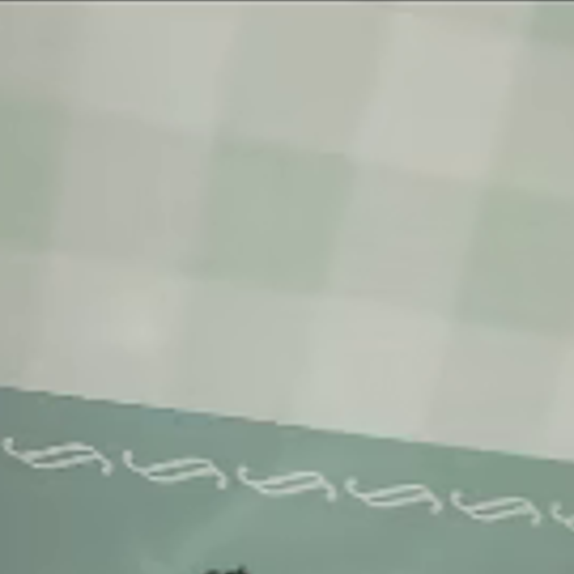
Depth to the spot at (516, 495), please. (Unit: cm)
32.7
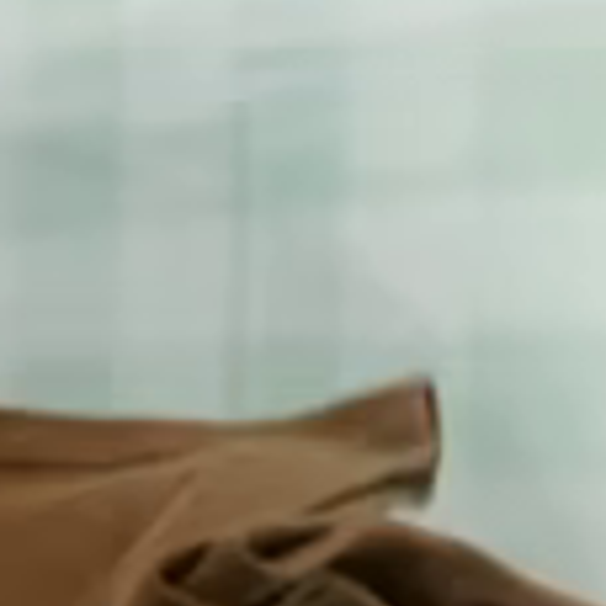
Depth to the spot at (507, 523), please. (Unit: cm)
35.6
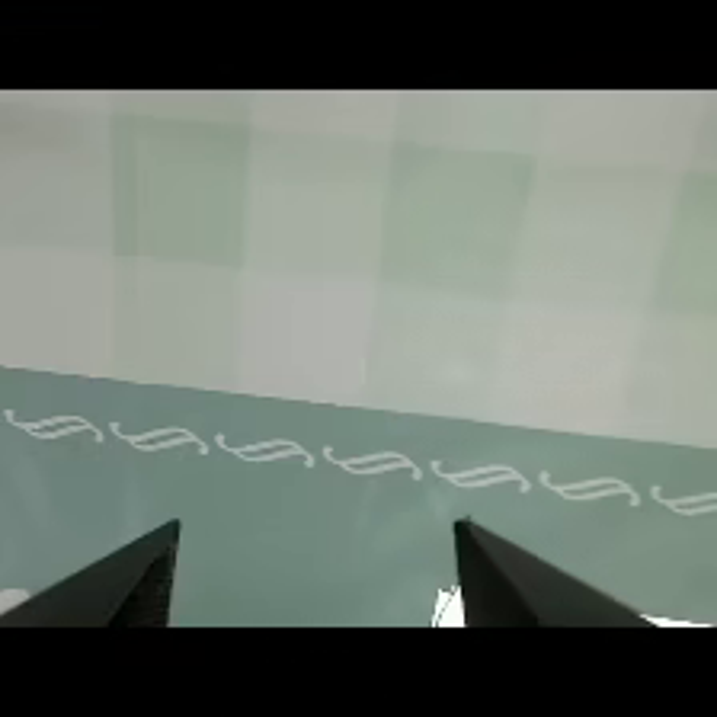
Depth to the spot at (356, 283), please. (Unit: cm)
22.2
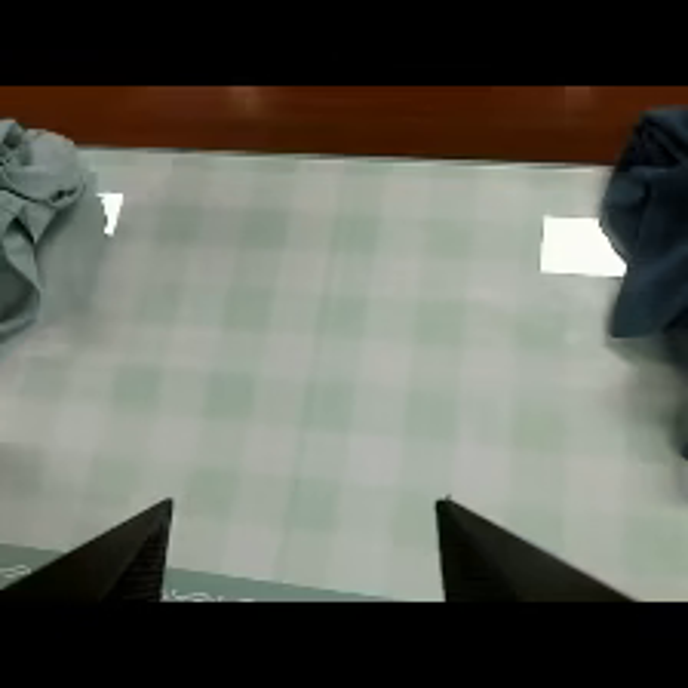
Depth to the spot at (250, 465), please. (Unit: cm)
52.8
